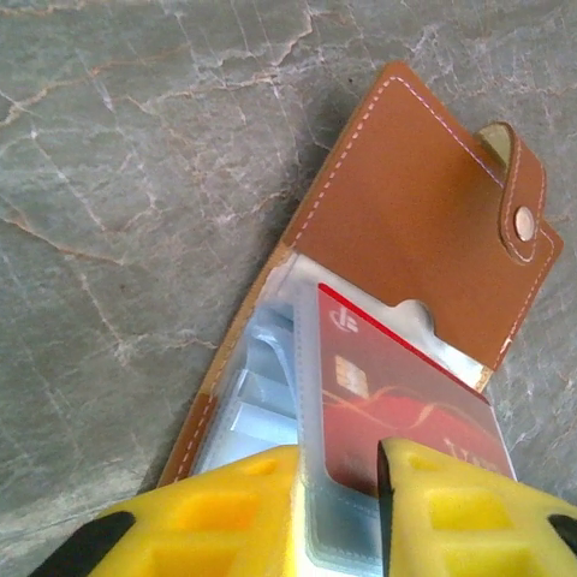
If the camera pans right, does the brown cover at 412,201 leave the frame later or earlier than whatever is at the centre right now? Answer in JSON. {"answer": "later"}
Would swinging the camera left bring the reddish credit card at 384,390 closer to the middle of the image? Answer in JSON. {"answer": "no"}
